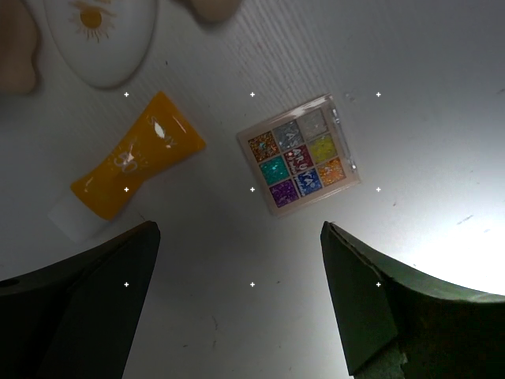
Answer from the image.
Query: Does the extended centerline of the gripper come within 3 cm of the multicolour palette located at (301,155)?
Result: no
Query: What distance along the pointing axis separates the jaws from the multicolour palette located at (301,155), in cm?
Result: Approximately 8.4 cm.
